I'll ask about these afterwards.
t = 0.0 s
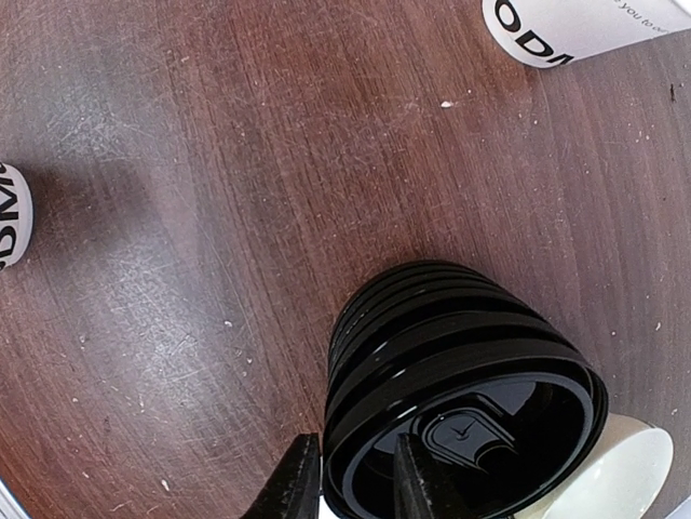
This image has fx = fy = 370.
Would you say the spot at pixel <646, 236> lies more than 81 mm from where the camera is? yes
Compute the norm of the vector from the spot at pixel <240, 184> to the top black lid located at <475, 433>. 140 mm
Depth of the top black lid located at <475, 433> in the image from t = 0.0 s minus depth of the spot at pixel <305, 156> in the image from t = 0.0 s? -61 mm
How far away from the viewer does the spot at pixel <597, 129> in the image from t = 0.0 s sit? 177 mm
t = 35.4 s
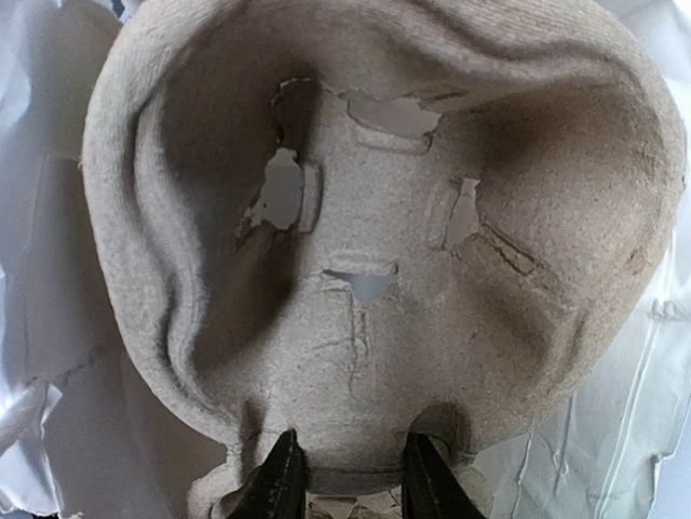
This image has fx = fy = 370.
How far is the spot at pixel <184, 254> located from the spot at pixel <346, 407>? 52 mm
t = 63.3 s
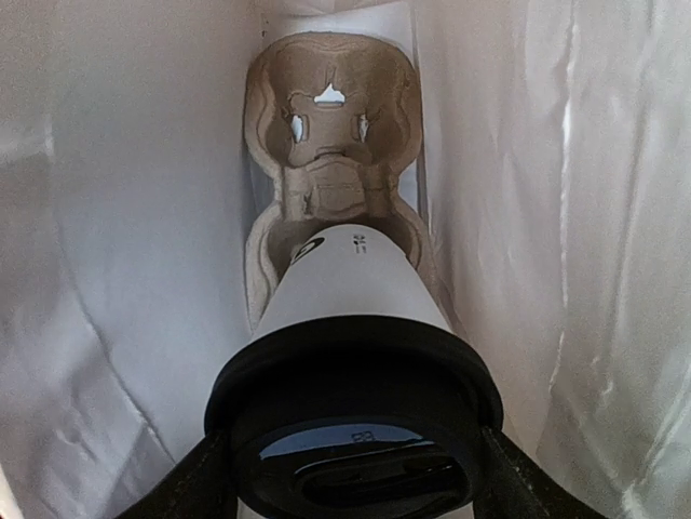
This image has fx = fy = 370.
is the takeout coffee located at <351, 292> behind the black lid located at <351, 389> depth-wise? yes
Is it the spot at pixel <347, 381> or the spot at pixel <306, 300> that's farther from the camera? the spot at pixel <306, 300>
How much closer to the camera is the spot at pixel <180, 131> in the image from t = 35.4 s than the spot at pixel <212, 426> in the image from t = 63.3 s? 29 mm
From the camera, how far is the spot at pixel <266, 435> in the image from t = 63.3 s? 72 mm
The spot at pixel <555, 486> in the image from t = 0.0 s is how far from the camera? 100 mm
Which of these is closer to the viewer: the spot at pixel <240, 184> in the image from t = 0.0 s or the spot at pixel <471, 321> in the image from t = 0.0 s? the spot at pixel <471, 321> in the image from t = 0.0 s
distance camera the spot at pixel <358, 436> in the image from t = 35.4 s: 82 mm
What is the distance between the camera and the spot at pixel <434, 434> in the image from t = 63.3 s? 72 mm
